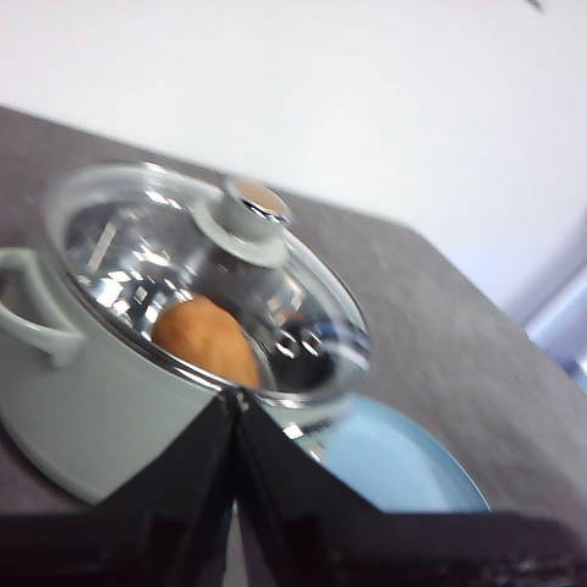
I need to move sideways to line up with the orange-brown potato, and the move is 2.0 cm left.
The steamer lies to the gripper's left.
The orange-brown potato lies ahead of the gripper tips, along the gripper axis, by 22.0 cm.
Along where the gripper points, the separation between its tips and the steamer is 12.9 cm.
